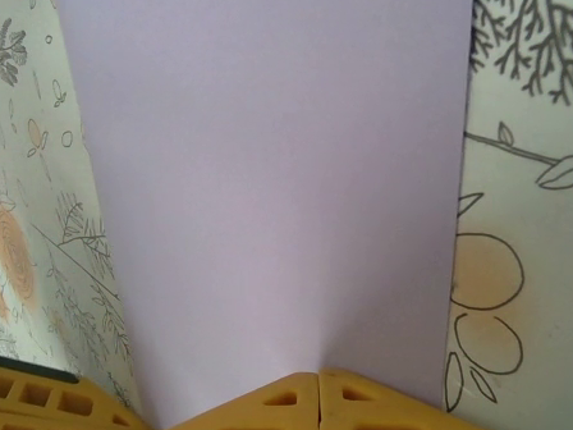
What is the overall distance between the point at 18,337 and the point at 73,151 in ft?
0.486

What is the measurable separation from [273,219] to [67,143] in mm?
89

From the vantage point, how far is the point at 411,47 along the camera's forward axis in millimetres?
63

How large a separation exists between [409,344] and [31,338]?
0.701 feet

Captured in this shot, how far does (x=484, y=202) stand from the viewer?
2.44 inches

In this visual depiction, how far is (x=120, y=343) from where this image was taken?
0.160 meters

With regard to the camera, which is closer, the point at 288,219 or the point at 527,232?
the point at 527,232

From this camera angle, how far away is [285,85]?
0.265ft

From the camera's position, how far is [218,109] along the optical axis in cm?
9.5

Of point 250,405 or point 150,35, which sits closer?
point 250,405

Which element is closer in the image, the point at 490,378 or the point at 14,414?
the point at 490,378

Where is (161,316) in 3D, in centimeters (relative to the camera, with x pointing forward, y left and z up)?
(13.4, 3.2, -2.7)

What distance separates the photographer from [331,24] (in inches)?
2.81

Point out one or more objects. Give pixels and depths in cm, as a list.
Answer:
- paper (267, 137): 8.7 cm

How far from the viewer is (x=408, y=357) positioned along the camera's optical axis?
0.077 metres

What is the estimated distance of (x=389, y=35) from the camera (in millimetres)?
65

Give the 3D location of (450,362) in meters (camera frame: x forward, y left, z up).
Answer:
(0.072, -0.024, -0.021)
